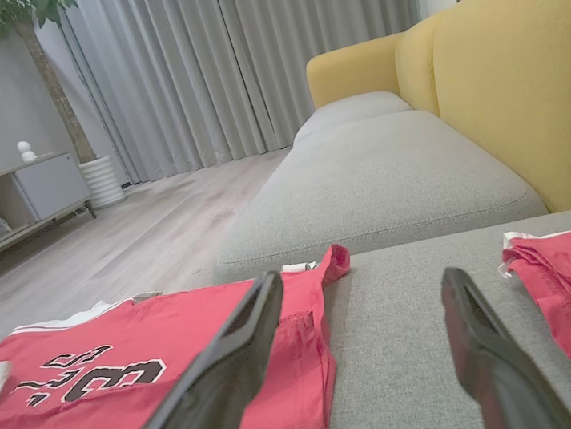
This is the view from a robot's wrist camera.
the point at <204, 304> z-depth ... 41.7 centimetres.
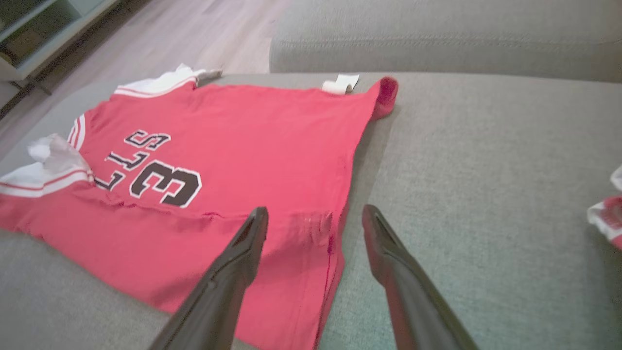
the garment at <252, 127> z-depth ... 24.4 centimetres.
